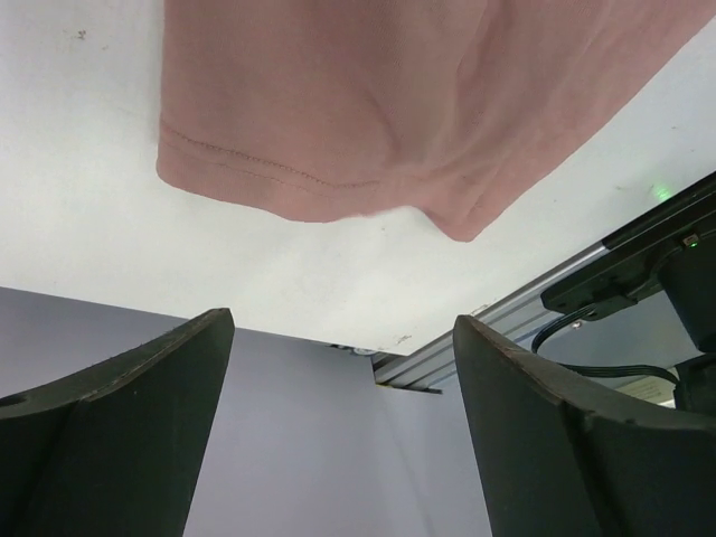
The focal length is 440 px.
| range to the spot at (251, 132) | 16.1 cm |
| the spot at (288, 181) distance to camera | 17.5 cm |
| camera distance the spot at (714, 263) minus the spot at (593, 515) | 17.0 cm |
